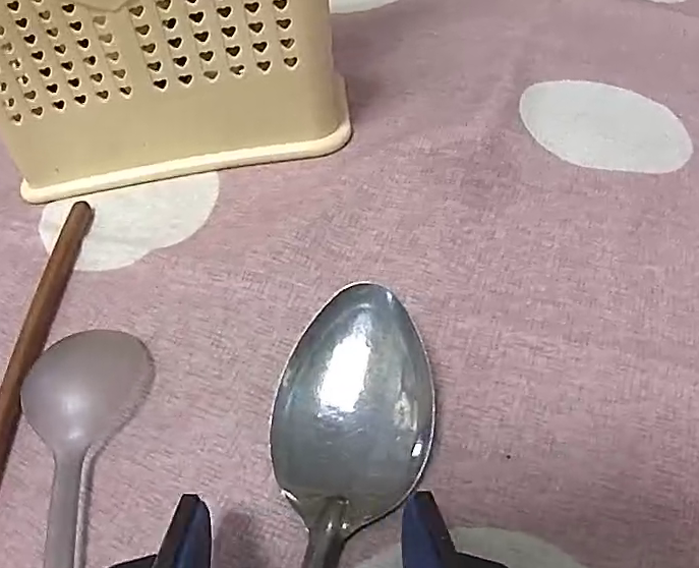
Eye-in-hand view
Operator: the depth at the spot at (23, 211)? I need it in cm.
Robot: 22.2 cm
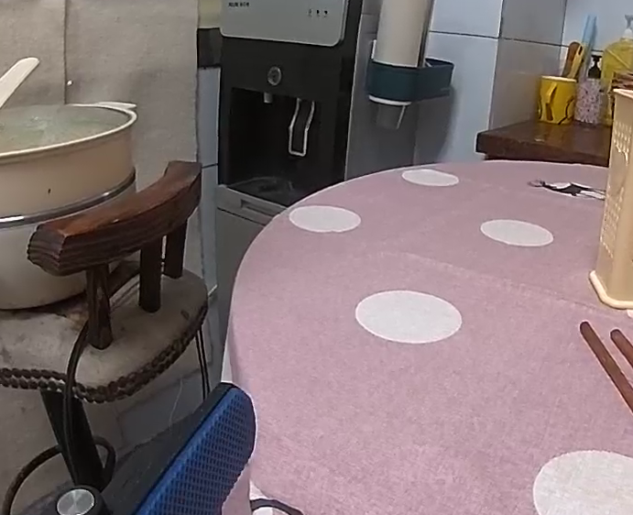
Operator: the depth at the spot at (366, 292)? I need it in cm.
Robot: 39.8 cm
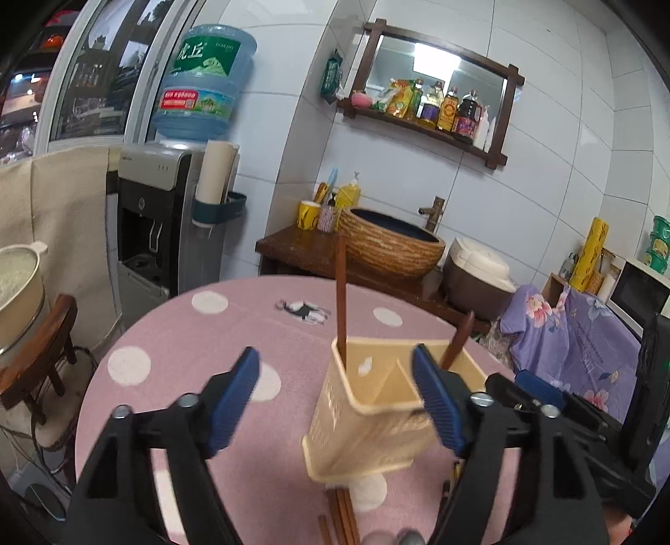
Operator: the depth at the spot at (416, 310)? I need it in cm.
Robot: 63.7 cm
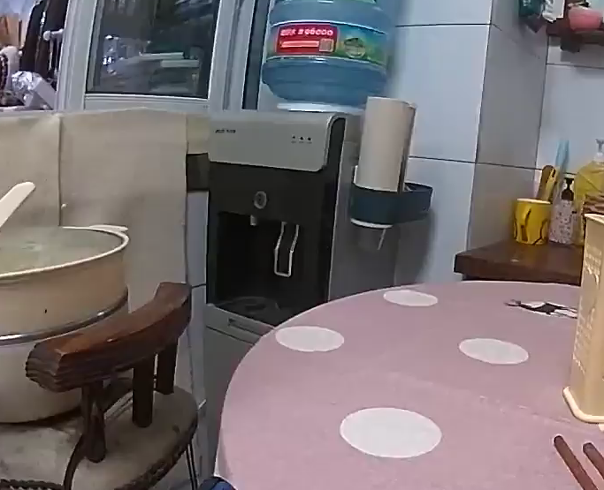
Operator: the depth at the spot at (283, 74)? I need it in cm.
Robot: 104.3 cm
